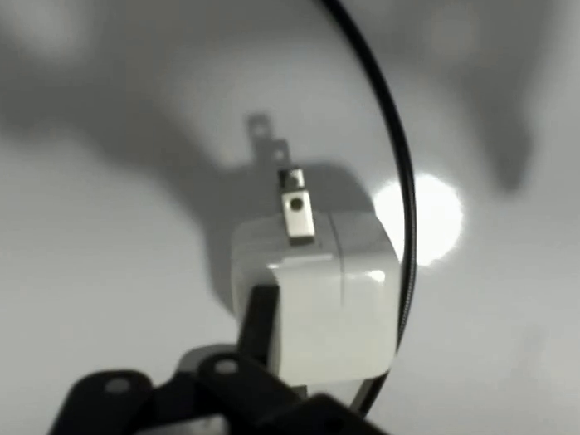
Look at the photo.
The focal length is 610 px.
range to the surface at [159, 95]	16.5 cm.
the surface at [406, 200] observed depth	18.5 cm.
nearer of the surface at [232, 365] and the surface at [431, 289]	The surface at [232, 365].
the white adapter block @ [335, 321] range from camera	17.0 cm.
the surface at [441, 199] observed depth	18.7 cm.
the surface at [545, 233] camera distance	19.7 cm.
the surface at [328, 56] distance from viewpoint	16.4 cm.
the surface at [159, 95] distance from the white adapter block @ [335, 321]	7.7 cm.
